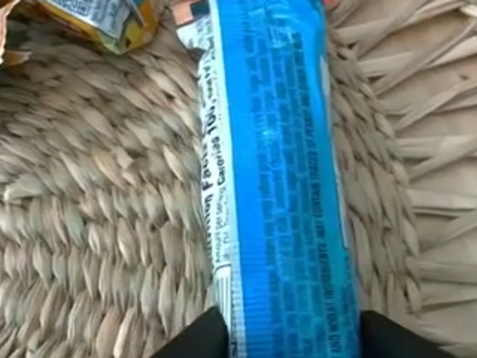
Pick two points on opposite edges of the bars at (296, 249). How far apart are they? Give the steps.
True size ≈ 2.8 cm
Endpoints: (213, 259), (348, 243)
Apparent size = √((348 − 213)² + (259 − 243)²) = 136 px
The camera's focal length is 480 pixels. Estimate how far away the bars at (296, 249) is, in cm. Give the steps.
Distance from the camera = focal length × true size / apparent size = 480 × 2.8 / 136 = 9.9 cm
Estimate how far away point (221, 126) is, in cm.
10.4
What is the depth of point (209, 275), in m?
0.118
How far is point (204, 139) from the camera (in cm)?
10.9
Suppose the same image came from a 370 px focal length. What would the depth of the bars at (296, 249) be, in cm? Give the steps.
Distance from the camera = focal length × true size / apparent size = 370 × 2.8 / 136 = 7.6 cm
